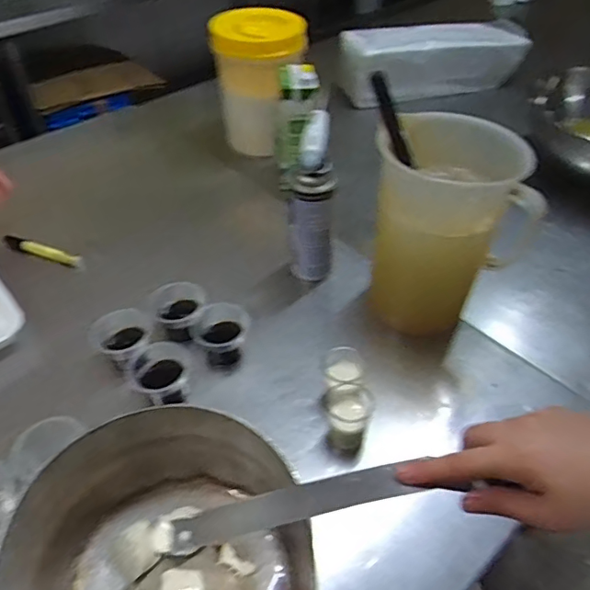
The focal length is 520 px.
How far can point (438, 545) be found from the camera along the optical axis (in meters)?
0.522

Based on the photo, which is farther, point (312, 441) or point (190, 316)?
point (190, 316)

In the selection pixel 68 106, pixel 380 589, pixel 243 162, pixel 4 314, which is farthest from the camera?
pixel 68 106

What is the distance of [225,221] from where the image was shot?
112.6 centimetres

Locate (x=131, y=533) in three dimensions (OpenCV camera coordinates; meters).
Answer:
(-0.160, 0.234, 0.515)

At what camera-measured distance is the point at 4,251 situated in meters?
0.853

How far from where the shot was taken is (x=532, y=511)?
1.129ft

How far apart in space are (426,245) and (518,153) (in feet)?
0.480

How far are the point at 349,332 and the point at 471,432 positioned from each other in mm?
329

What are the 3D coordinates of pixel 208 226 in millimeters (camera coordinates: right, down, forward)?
(-191, -150, 1152)

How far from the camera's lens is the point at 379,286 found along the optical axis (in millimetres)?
712

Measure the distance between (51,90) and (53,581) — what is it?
6.455 ft

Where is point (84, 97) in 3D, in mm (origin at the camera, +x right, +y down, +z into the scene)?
(-825, -771, 2053)

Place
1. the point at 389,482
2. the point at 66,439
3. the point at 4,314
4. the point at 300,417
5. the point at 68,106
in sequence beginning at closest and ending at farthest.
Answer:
the point at 389,482, the point at 66,439, the point at 300,417, the point at 4,314, the point at 68,106

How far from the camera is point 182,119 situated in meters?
1.148

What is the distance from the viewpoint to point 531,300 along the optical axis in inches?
31.66

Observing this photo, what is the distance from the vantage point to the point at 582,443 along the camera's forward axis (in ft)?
1.133

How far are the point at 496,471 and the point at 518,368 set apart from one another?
39.2cm

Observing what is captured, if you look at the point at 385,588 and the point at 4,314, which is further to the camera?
the point at 4,314

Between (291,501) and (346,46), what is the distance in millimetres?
1048

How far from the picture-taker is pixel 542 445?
346 mm

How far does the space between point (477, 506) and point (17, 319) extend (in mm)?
625
